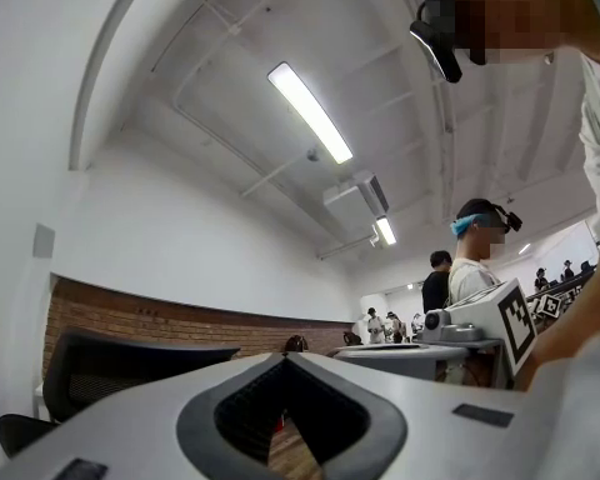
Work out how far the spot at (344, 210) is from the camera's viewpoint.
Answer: It's roughly 301.9 centimetres from the lens.
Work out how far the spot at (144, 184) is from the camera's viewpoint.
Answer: It's roughly 163.7 centimetres from the lens.
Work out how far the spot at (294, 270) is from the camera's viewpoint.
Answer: It's roughly 346.9 centimetres from the lens.
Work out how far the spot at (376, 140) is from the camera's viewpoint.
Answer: It's roughly 276.9 centimetres from the lens.
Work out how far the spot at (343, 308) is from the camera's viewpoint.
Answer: It's roughly 471.7 centimetres from the lens.
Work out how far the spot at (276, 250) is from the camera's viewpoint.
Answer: It's roughly 323.6 centimetres from the lens.
